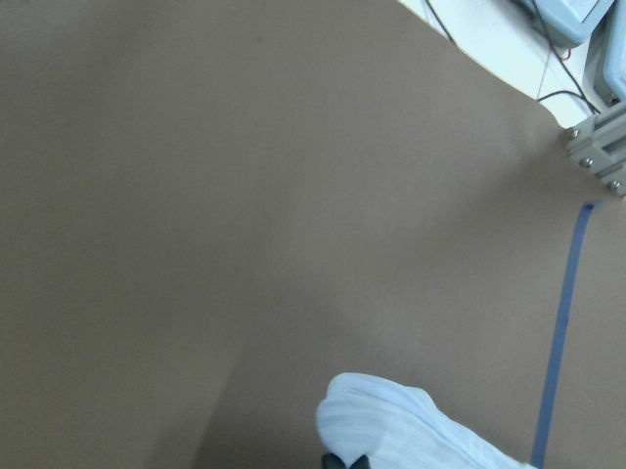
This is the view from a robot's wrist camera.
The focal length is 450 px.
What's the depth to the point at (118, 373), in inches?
About 8.0 inches
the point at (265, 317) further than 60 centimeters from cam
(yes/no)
No
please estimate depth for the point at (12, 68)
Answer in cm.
About 22.9 centimeters
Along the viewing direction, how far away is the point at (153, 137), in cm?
About 25.0 centimeters
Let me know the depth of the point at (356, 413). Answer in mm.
About 179 millimeters
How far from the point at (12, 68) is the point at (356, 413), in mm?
About 235 millimeters
